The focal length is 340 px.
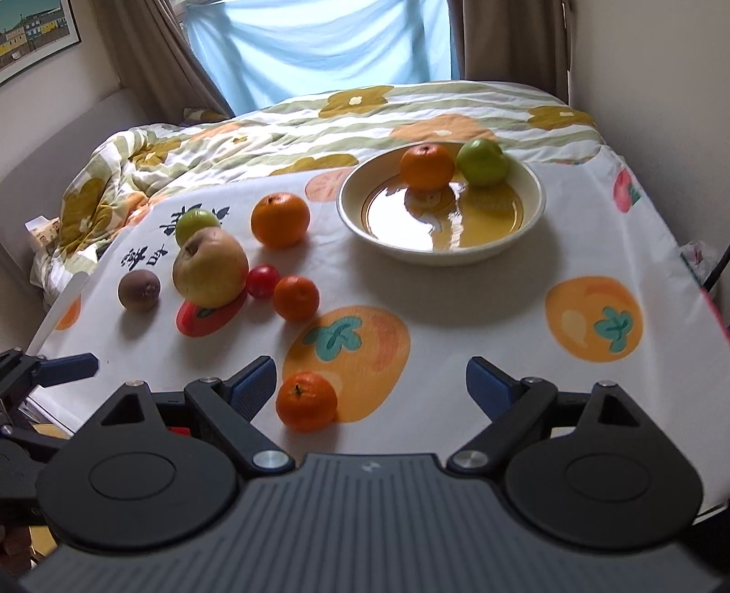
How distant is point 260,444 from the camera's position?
6.3 cm

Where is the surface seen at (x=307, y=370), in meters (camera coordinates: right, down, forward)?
(-0.045, 0.064, 0.239)

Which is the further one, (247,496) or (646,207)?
(646,207)

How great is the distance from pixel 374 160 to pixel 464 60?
1286 mm

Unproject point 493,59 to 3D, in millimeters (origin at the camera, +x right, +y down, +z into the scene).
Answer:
(535, -959, 1164)

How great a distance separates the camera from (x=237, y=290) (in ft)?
0.936

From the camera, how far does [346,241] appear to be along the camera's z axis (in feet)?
1.082

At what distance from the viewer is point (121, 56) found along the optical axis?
1149 millimetres

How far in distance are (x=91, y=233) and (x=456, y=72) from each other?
5.368 feet

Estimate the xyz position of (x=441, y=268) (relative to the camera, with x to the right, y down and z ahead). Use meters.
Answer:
(0.061, -0.011, 0.283)

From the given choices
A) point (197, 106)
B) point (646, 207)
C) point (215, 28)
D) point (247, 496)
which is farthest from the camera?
point (197, 106)

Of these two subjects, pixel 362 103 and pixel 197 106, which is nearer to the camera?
pixel 362 103

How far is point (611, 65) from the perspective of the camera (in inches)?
29.29

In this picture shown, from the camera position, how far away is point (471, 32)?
42.91 inches

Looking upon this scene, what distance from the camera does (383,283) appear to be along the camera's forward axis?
28.4 centimetres

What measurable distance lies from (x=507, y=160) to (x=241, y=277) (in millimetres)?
285

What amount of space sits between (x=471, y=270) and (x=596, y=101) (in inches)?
47.37

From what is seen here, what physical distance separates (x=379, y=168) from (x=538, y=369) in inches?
10.71

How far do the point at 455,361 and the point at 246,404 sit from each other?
0.155 meters

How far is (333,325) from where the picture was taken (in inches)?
10.38

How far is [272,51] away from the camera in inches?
53.69

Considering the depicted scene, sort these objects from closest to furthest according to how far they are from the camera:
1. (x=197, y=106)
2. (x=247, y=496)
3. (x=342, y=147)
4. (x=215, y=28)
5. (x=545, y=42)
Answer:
(x=247, y=496) → (x=342, y=147) → (x=545, y=42) → (x=215, y=28) → (x=197, y=106)

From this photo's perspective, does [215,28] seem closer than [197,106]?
Yes
